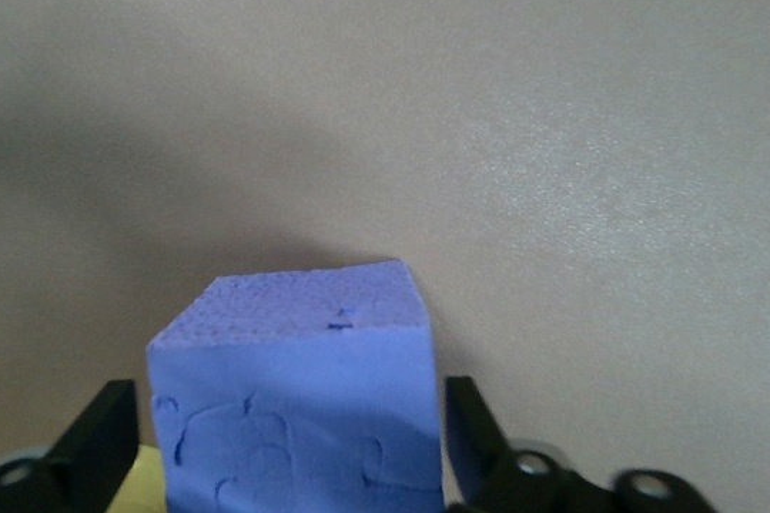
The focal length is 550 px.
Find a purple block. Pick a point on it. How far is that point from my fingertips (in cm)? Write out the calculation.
Where the fingertips would meet: pixel (291, 388), depth ≈ 16.4 cm
Purple block: pixel (294, 409), depth ≈ 11.3 cm
Forward = object depth − fingertip depth = 11.3 − 16.4 = -5.1 cm
Right of the fingertips ≈ 0.4 cm
Down from the fingertips ≈ -1.4 cm
Distance = √(forward² + right² + down²) = √((-5.1)² + 0.4² + (-1.4)²) = 5.3 cm
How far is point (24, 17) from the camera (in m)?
0.170
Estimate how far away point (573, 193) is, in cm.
16.6
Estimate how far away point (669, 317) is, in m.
0.167
